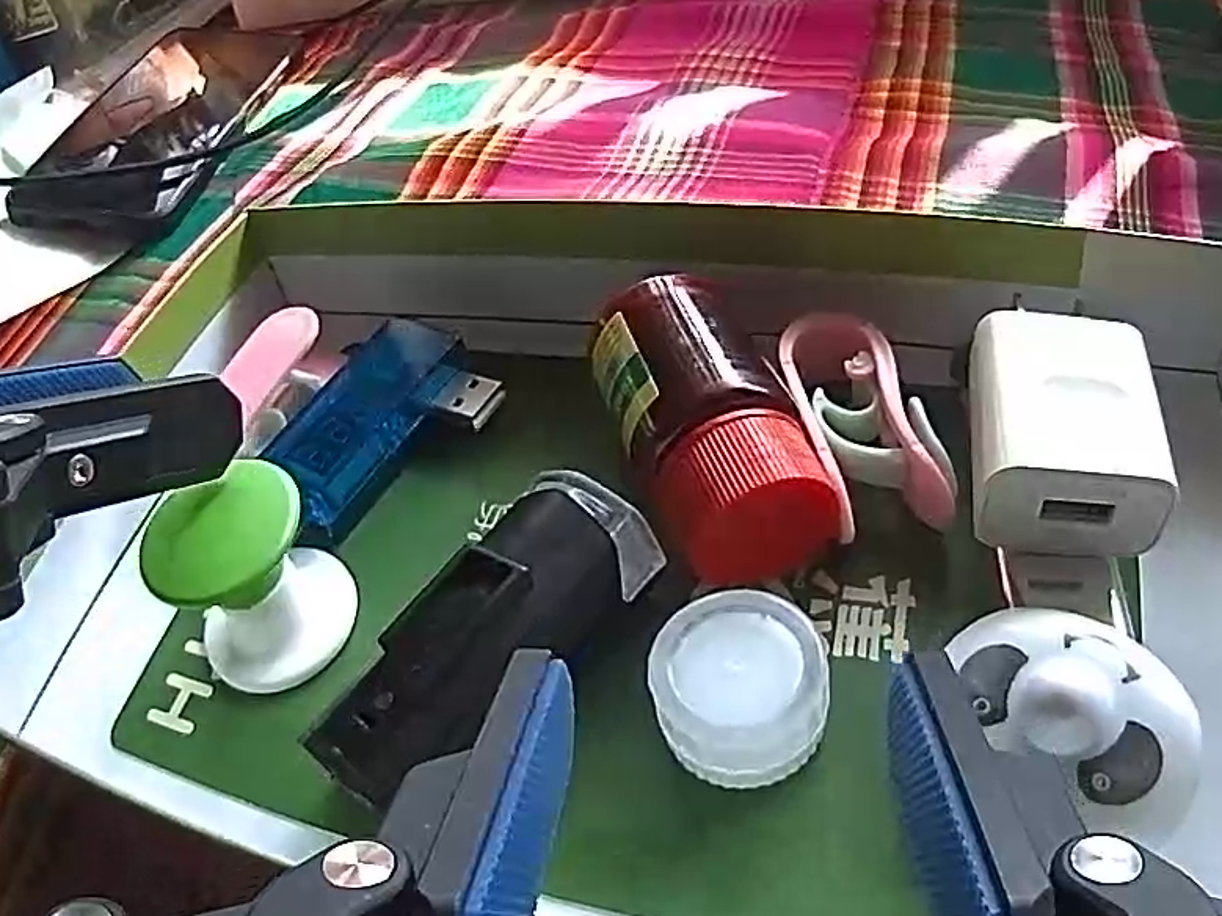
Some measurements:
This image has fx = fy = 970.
To place the box at (791, 888) at the white charger, the robot would have to move it horizontally to the right in the image.
direction to move the red cap at (747, 497) to reach the white charger, left or right: right
Along the image's vertical axis, the box at (791, 888) is displaced from the red cap at (747, 497) in this direction: down.
Vertical direction in the photo, the box at (791, 888) to the white charger: up.
